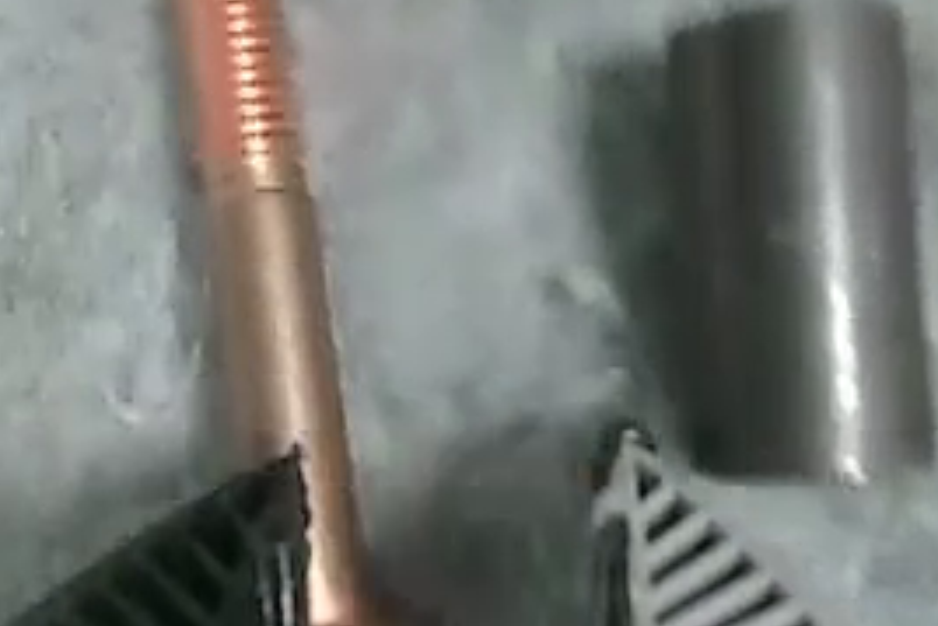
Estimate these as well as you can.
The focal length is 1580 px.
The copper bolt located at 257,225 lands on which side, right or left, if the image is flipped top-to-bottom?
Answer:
left
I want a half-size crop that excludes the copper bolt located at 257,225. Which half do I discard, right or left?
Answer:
left
